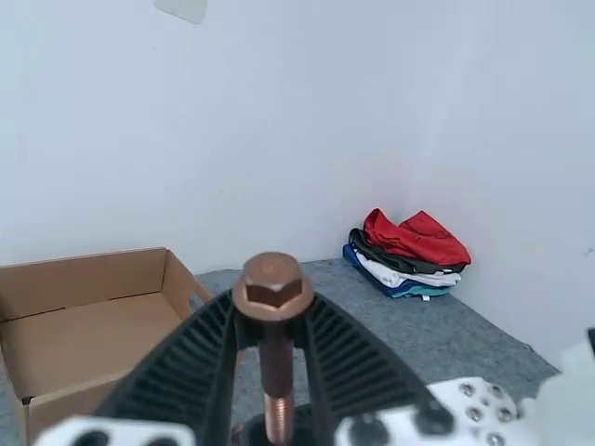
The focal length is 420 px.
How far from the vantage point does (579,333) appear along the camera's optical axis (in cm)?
61.4

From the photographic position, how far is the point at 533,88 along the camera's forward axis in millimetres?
632

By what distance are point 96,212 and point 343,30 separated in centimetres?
39.7

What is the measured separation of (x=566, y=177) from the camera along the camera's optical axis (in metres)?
0.608

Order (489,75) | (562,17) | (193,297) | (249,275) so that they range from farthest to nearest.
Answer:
(489,75) > (562,17) > (193,297) > (249,275)

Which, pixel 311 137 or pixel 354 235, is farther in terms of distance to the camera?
pixel 354 235

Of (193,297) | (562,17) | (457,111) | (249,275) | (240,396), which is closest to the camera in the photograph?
(249,275)

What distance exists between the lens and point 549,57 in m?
0.608

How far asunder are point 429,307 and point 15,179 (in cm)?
61.5

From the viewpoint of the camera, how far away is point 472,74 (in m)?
0.706

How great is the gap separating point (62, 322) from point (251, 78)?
0.357 meters

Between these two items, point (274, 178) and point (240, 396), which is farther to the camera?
point (274, 178)

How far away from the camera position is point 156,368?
92mm

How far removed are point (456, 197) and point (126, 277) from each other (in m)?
0.561

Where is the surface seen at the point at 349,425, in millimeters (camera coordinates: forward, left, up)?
(79, -10, -38)

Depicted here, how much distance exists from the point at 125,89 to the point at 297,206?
31.6cm

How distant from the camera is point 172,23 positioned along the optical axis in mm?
447

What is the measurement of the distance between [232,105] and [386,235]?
36.3cm

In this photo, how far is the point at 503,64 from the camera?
2.177 ft

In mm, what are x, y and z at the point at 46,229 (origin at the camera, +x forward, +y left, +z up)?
(473, 281, -7)

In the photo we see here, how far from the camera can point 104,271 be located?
0.484 meters

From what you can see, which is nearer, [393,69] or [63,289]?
[63,289]

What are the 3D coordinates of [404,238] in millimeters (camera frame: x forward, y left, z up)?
(741, -192, -27)
